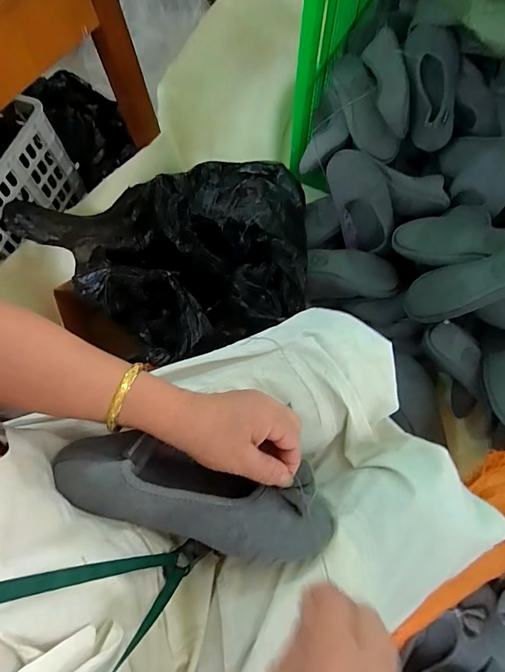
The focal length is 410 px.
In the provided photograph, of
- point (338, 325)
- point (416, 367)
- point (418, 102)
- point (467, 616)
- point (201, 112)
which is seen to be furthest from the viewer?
point (201, 112)

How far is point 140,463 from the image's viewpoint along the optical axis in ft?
1.167

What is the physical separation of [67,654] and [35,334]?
0.662 ft

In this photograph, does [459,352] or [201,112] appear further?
[201,112]

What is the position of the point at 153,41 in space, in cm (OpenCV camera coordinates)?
(-25.9, -77.5, 107.9)

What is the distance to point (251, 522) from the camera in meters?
0.339

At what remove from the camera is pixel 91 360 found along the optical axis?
0.321 m

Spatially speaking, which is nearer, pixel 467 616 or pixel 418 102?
pixel 467 616

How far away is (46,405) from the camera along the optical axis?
0.320m

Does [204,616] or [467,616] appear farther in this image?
[467,616]

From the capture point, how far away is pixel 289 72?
3.506 feet

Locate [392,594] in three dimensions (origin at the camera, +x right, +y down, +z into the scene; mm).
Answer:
(123, 228, 361)

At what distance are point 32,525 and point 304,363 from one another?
26.4 centimetres

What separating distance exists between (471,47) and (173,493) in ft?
3.034

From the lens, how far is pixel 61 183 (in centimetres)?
90.4

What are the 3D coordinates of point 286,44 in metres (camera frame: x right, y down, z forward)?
(0.092, -0.788, 1.110)

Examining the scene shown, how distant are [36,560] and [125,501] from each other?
0.319 ft

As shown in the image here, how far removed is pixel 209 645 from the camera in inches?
13.52

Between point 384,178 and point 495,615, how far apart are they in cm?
72.1

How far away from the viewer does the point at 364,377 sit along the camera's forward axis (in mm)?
428

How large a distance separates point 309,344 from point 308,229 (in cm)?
47.2

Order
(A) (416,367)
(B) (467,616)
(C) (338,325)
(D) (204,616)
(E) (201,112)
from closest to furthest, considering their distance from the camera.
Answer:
(D) (204,616)
(C) (338,325)
(B) (467,616)
(A) (416,367)
(E) (201,112)

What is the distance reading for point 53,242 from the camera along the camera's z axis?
2.500 ft
